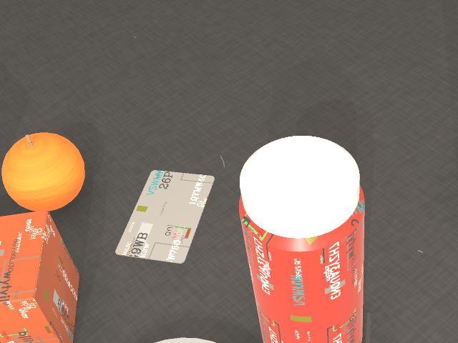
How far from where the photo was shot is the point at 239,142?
57.1cm

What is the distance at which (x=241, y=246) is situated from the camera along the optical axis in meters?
0.49

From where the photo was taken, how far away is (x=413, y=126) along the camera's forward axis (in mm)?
558

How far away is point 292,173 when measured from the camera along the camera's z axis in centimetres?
33.2

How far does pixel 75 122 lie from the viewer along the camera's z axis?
2.022 feet

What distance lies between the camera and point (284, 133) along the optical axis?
0.57 metres

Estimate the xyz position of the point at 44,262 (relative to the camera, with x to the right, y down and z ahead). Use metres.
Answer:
(-0.113, 0.056, 0.424)

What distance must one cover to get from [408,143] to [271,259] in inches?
9.84

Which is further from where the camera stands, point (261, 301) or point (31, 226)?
point (31, 226)

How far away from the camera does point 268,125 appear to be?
22.86 inches

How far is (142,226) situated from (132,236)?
0.01m

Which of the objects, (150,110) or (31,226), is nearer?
(31,226)

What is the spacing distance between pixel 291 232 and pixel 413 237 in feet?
0.63

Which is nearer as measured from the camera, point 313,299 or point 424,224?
point 313,299

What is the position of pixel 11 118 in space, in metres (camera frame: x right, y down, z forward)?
(-0.200, -0.049, 0.633)

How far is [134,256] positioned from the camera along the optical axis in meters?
0.50

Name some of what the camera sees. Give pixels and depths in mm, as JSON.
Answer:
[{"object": "jar", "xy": [305, 240], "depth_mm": 324}]

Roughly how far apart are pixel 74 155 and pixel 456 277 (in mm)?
288
